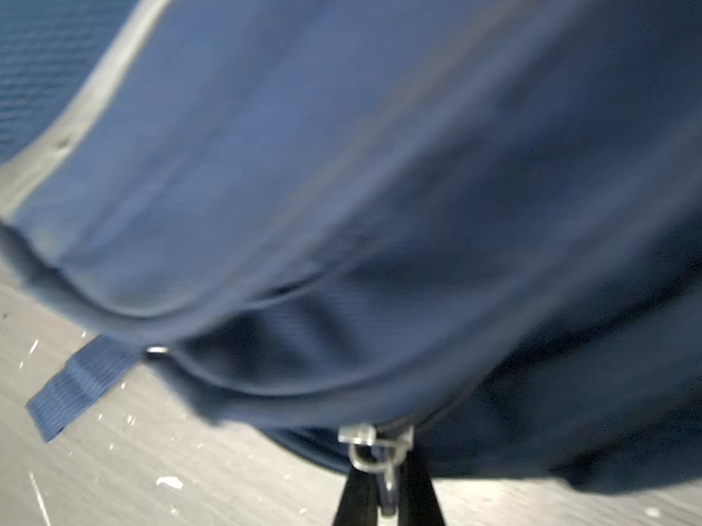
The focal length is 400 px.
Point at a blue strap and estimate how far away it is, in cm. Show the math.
Location: (105, 358)
Edges: (65, 364), (98, 399)
Apparent size = sqrt((98 - 65)**2 + (399 - 364)**2) = 48 px
True size ~ 2.8 cm
Depth = focal length * true size / apparent size = 400 * 2.8 / 48 = 23.3 cm
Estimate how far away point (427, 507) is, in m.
0.073
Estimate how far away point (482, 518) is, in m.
0.161
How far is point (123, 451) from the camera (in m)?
0.222
